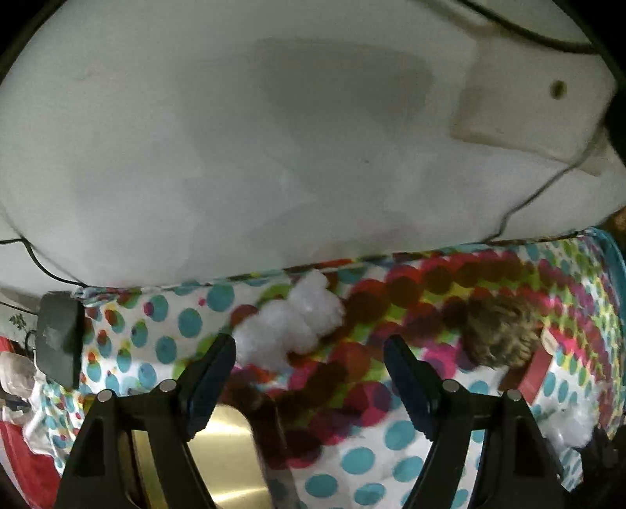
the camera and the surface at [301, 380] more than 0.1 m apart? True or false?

True

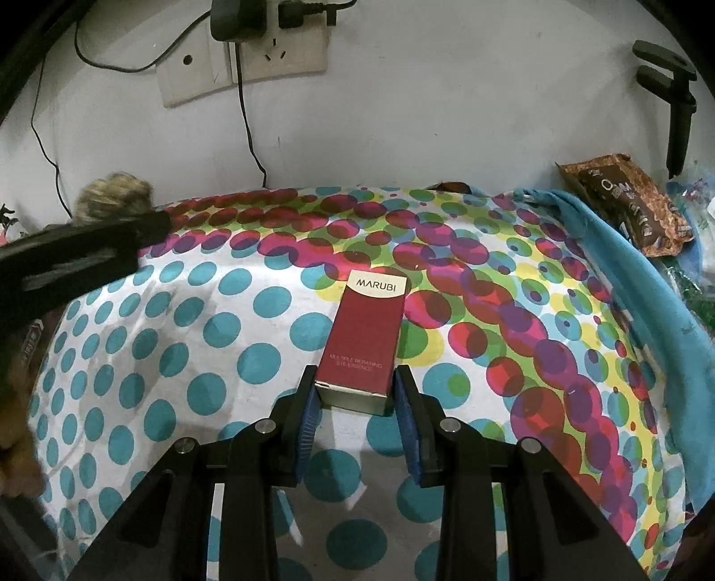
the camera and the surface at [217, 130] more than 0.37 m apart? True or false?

False

